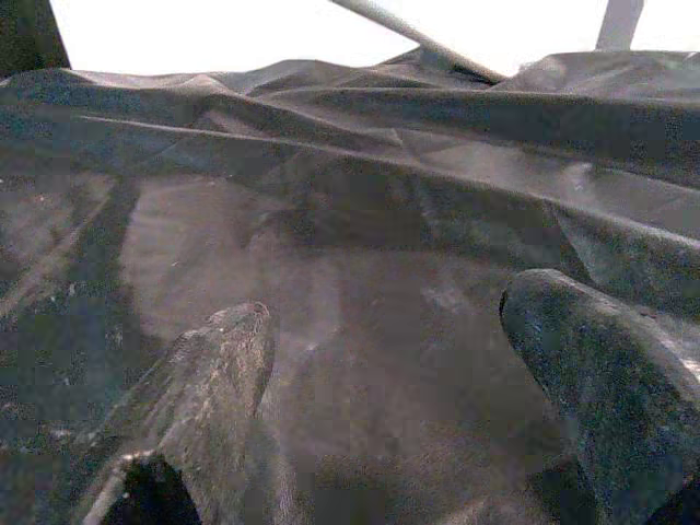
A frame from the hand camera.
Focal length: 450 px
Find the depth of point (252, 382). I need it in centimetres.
8.6
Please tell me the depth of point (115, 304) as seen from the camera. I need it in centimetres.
16.6
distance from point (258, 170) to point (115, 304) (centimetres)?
10.9
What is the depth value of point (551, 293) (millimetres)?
89
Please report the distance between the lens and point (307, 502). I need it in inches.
4.3
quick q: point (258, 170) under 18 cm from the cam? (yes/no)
No
